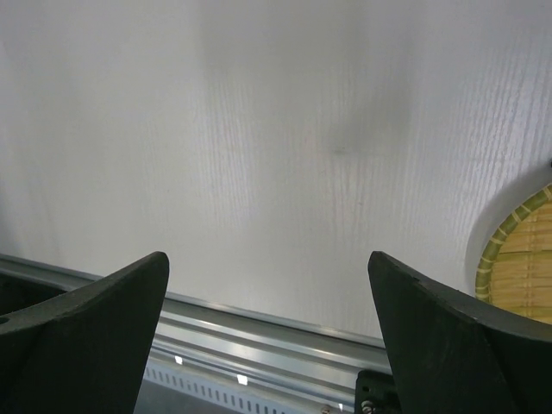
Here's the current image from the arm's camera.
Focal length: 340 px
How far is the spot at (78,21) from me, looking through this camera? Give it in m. 0.30
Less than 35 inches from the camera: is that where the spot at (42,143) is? yes
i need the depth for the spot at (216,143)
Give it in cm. 30
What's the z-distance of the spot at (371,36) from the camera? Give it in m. 0.23
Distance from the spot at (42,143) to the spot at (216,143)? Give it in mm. 232
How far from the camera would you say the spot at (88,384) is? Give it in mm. 85
